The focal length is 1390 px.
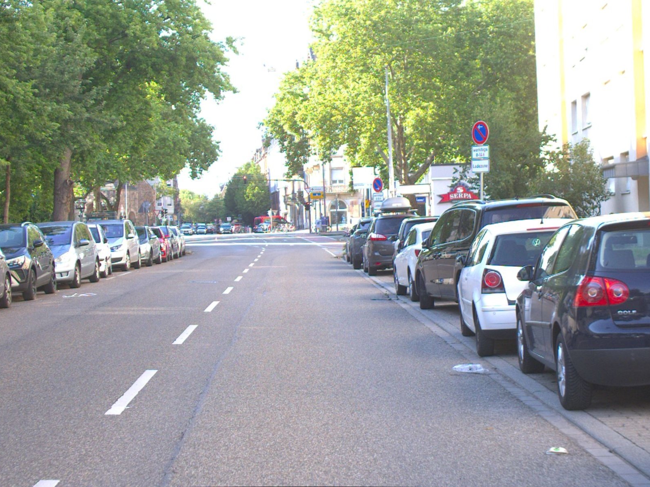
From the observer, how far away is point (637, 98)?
47.7 metres

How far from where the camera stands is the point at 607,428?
32.4 feet

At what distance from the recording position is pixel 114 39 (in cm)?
5779

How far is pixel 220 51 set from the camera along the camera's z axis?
6019 centimetres

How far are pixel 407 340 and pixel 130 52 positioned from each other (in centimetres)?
4605

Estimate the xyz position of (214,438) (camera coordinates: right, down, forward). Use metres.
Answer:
(-0.76, 1.33, 9.55)

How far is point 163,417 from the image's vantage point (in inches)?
410

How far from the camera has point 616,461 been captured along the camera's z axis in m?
8.62

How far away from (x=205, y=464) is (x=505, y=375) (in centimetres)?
548

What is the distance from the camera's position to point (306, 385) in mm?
12567

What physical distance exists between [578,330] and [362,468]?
2507 millimetres

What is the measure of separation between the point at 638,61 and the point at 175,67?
2127 cm

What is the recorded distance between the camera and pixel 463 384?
1265 cm

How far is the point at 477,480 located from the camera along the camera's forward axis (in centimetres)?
800

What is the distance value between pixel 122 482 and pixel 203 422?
7.90ft

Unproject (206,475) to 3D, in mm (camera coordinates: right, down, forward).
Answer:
(-699, 1353, 8177)

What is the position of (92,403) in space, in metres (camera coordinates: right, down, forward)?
(-1.86, 1.27, 11.11)

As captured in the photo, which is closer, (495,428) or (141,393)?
(495,428)

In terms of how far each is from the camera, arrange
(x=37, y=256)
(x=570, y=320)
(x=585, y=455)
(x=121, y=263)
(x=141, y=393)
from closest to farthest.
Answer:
1. (x=585, y=455)
2. (x=570, y=320)
3. (x=141, y=393)
4. (x=37, y=256)
5. (x=121, y=263)

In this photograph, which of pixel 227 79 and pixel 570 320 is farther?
pixel 227 79

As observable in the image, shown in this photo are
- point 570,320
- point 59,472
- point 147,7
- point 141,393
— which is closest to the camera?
point 59,472

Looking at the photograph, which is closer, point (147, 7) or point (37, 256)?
point (37, 256)

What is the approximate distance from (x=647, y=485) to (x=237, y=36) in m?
54.9
